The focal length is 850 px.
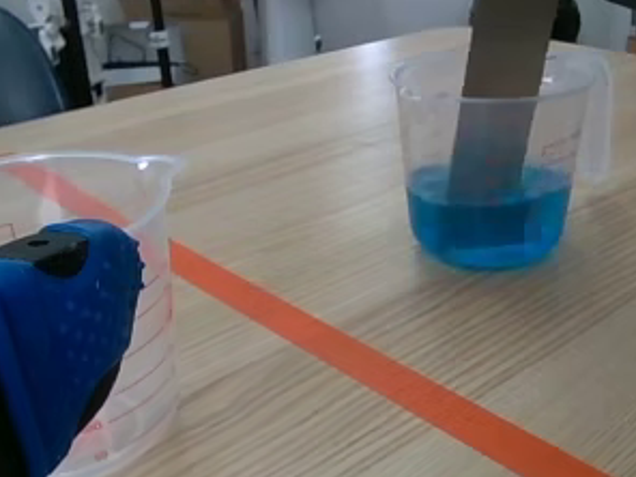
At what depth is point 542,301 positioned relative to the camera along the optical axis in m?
0.366

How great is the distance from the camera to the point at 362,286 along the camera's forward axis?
388 millimetres

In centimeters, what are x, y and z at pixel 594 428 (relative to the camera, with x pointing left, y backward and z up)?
(-9.5, -28.3, -6.6)

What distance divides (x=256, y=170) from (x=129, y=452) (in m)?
0.280

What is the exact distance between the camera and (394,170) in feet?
1.724

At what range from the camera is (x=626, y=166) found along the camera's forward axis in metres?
0.516

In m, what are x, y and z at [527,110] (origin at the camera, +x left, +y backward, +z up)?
(-0.088, -0.350, 0.053)

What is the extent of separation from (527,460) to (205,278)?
0.187 metres

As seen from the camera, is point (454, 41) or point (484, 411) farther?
point (454, 41)

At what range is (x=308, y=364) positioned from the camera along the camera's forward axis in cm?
33.1

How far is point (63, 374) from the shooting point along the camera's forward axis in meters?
0.097

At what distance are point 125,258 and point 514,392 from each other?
22.6cm

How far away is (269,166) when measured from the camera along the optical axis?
0.543 meters

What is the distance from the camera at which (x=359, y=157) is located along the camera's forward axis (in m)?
0.550

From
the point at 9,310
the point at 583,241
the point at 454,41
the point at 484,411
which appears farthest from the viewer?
the point at 454,41

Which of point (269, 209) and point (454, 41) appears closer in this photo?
point (269, 209)

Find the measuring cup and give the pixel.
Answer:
(140, 370)

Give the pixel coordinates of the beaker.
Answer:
(495, 162)

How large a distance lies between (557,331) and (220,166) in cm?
27.3
